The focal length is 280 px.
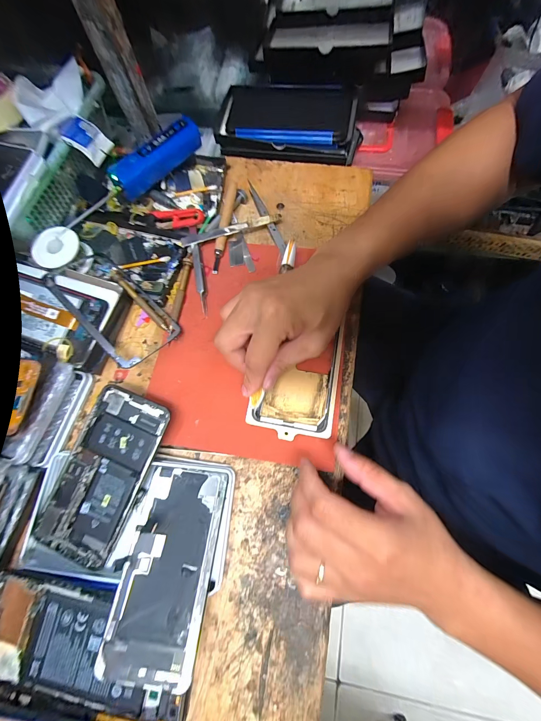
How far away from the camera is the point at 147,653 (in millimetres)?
213

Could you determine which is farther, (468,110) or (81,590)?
(468,110)

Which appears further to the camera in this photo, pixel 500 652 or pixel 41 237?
pixel 41 237

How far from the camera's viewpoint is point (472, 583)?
0.207 meters

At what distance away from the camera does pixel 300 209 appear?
1.243 feet

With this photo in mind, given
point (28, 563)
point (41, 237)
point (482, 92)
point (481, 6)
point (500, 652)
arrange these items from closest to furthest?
point (500, 652) → point (28, 563) → point (41, 237) → point (481, 6) → point (482, 92)

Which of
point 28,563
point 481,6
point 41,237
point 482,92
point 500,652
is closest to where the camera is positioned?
point 500,652

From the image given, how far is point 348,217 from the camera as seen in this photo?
372 millimetres

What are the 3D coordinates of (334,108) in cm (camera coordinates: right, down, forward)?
(9.9, -38.8, 43.7)

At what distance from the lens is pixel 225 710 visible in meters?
0.222

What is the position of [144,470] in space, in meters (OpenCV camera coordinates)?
(-0.118, 0.103, 0.267)

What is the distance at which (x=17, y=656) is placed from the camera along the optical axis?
0.720 ft

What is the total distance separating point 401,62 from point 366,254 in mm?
419

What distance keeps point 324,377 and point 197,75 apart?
0.669 meters

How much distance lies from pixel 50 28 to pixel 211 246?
0.508 m

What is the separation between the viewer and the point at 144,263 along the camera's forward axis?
35.2 cm

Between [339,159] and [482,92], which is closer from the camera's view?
[339,159]

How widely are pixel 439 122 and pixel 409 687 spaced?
1325 mm

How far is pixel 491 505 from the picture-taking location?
27.2 centimetres

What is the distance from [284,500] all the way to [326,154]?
450 mm

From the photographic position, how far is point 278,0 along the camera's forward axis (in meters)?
0.487

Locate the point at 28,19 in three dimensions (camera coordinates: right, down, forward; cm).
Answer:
(-38.7, -54.6, 45.4)

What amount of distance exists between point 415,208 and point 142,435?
332mm
